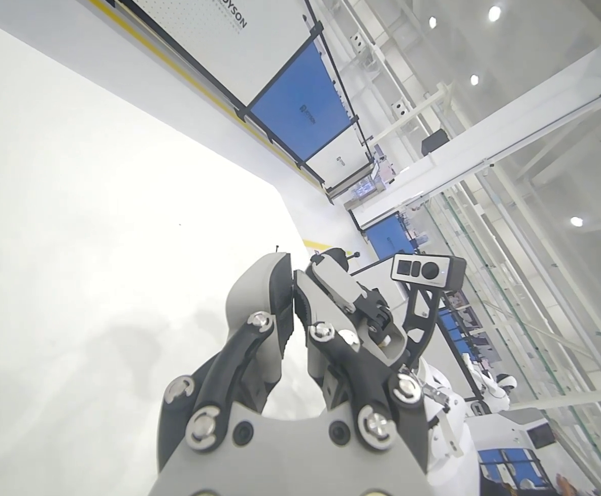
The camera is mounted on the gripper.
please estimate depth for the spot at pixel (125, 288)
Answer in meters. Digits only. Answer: 0.232
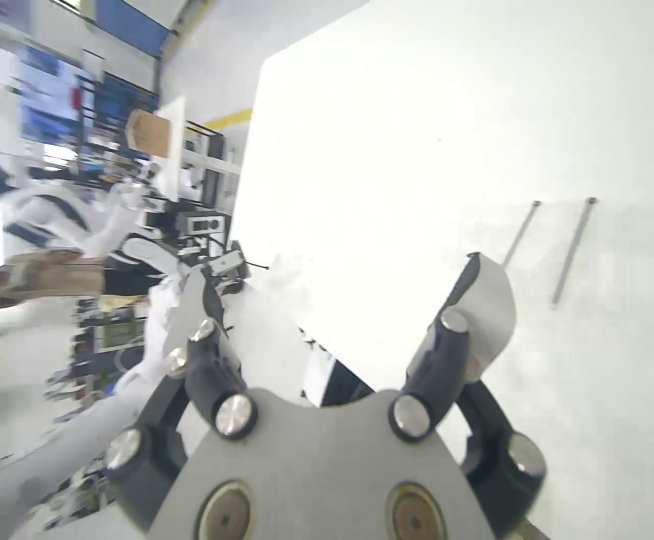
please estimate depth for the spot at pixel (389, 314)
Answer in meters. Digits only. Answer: 0.334
